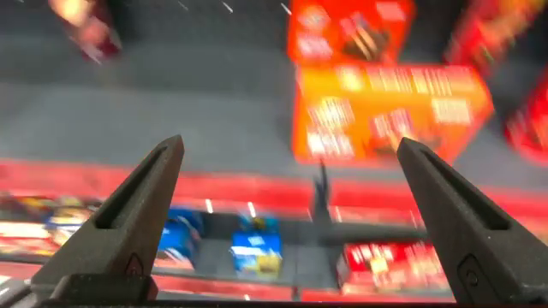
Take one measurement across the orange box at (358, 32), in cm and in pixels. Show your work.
Real size: about 19.5 cm
Edge pixels: (288, 32), (407, 32)
Size in the image = 407 - 288 = 119 px
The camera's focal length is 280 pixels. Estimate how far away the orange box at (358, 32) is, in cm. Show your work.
Depth = focal length * real size / size in the image = 280 * 19.5 / 119 = 45.9 cm
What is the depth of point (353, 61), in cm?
49.1
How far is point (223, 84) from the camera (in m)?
0.432
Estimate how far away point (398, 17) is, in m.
0.442
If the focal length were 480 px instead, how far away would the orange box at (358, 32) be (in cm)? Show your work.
Depth = focal length * real size / size in the image = 480 * 19.5 / 119 = 78.7 cm
